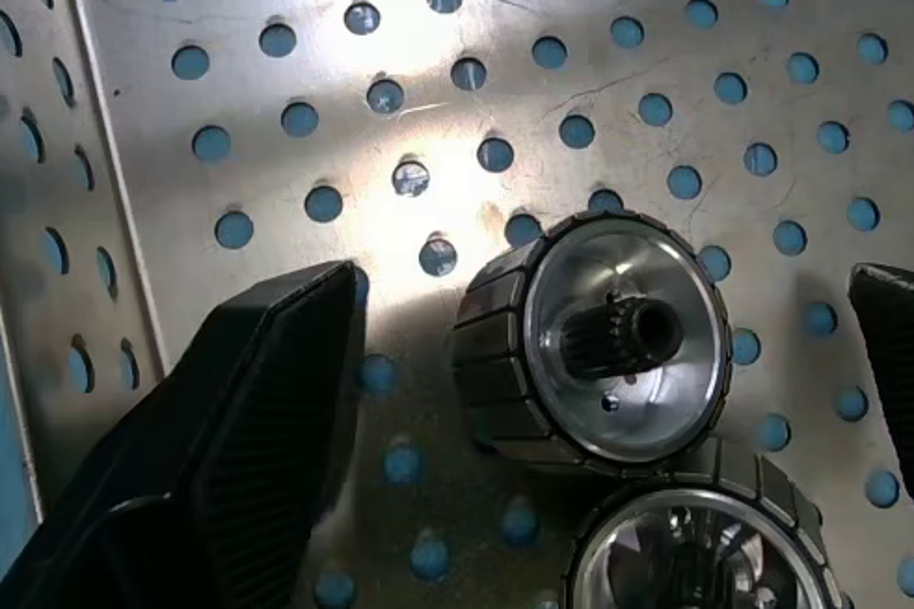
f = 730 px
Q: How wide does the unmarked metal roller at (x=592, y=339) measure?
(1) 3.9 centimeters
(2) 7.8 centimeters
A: 1
